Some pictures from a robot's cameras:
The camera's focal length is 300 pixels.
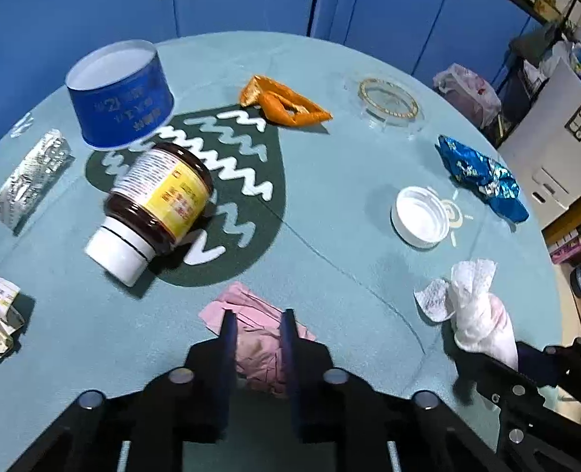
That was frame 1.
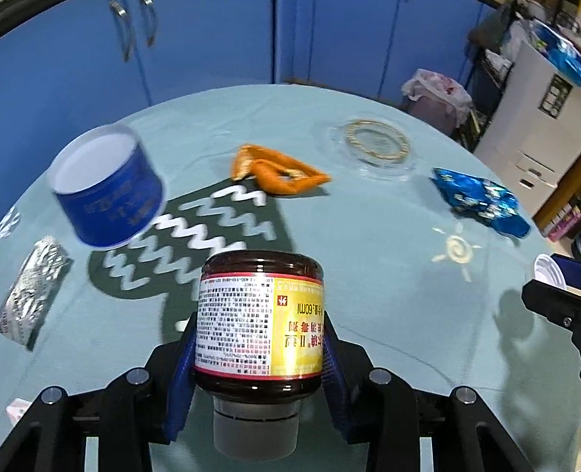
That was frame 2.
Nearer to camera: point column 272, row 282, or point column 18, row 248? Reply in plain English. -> It's point column 272, row 282.
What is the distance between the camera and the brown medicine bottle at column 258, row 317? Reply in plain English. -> Roughly 3.2 inches from the viewpoint.
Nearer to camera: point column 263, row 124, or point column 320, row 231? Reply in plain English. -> Point column 320, row 231 is closest.
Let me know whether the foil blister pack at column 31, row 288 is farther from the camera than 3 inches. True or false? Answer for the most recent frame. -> true
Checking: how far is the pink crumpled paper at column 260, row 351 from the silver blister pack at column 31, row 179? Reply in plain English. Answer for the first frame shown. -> About 7.1 inches apart.
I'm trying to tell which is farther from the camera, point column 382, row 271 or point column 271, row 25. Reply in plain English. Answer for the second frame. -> Point column 271, row 25 is farther.
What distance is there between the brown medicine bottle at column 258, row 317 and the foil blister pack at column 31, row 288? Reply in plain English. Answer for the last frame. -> approx 6.3 inches
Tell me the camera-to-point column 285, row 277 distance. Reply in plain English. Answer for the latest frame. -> I'd say 3.4 inches.
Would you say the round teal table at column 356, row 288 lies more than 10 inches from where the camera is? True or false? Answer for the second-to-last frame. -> false
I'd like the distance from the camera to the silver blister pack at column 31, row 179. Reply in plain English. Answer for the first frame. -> That's 5.4 inches.
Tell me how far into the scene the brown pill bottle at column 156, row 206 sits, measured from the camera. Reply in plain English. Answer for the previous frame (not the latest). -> The brown pill bottle at column 156, row 206 sits about 4.8 inches away.
